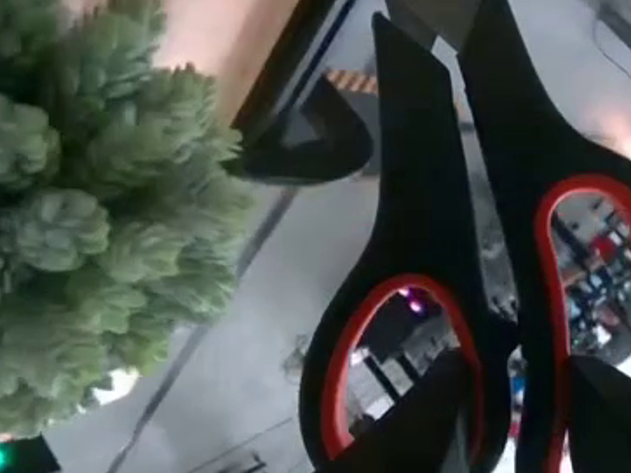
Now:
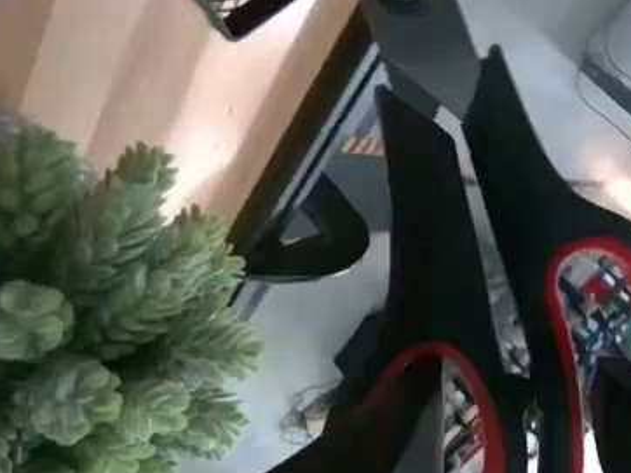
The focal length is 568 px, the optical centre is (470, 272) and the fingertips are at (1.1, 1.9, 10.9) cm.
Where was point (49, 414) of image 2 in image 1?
[35, 234]
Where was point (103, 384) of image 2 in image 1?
[91, 213]
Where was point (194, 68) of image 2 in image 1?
out of view
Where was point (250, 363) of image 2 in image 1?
[241, 216]
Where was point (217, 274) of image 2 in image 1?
[213, 144]
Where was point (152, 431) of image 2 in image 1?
[142, 274]
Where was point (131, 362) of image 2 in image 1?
[121, 204]
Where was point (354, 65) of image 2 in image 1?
out of view
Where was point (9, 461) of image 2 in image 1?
out of view
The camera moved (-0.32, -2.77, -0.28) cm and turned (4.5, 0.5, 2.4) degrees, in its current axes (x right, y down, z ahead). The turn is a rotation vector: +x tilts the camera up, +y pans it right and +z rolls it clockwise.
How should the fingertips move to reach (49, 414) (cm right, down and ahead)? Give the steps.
In image 1: (35, 234)
Lens distortion: small
Corrected for the turn = (35, 234) rotated by (-4.5, -0.5, -2.4) degrees = (27, 297)
Shift in y = 297 - 414 = -117 px
Pixels from centre = 297 - 272 = 25 px
Depth = (focal length * move down - pixels from centre * move ahead) / shift = (568 * (-2.77) - 25 * (-0.28)) / (-117) = (-1573.36 - (-7)) / (-117) = -1566.36 / (-117) = 13.4 cm
Right of the camera ~ -10.1 cm
Down from the camera ~ 3.4 cm
Offset = (right, down, depth) - fingertips = (-10.1, 3.4, 13.4) - (1.1, 1.9, 10.9) = (-11.2, 1.5, 2.5) cm
Is that point where the fingertips would close? no
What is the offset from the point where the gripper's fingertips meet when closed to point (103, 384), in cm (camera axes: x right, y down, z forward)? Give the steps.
In image 1: (91, 213)
Lens distortion: small
Corrected for the turn = (91, 213) rotated by (-4.5, -0.5, -2.4) degrees = (84, 274)
Shift in y = 274 - 384 = -110 px
Pixels from centre = 274 - 272 = 2 px
Depth = (focal length * move down - pixels from centre * move ahead) / shift = (568 * (-2.77) - 2 * (-0.28)) / (-110) = (-1573.36 - (-0.56)) / (-110) = -1572.8 / (-110) = 14.3 cm
Right of the camera ~ -9.4 cm
Down from the camera ~ 2.9 cm
Offset = (right, down, depth) - fingertips = (-9.4, 2.9, 14.3) - (1.1, 1.9, 10.9) = (-10.5, 1.0, 3.4) cm
Is that point where the fingertips would close? no
